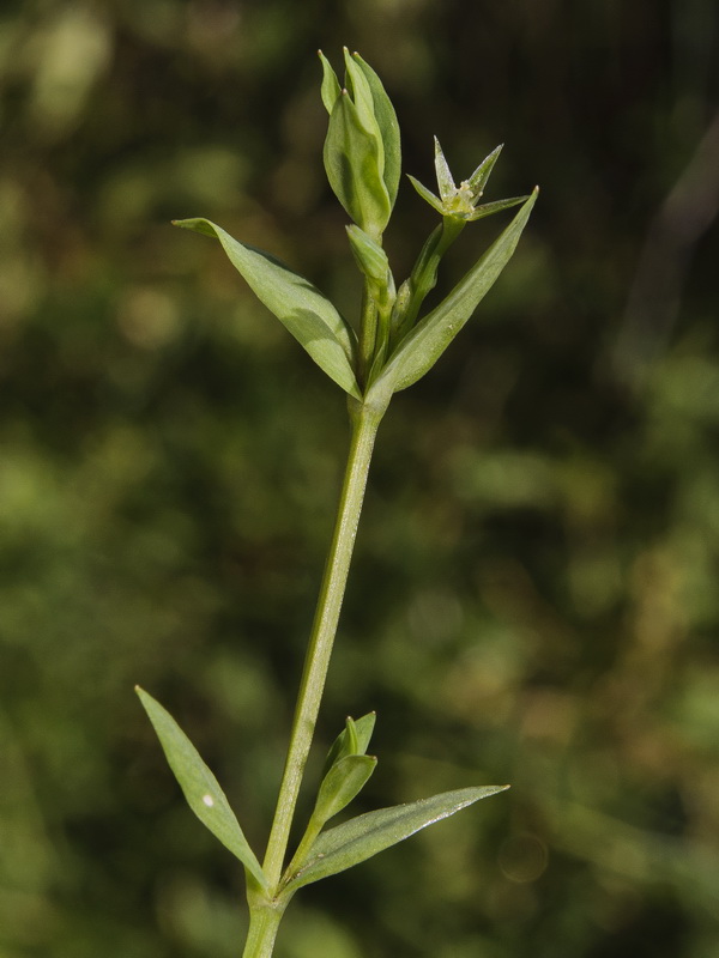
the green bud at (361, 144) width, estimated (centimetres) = 0.4
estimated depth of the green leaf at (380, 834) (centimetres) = 9.3
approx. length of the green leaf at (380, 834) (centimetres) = 1.4
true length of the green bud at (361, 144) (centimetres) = 1.1
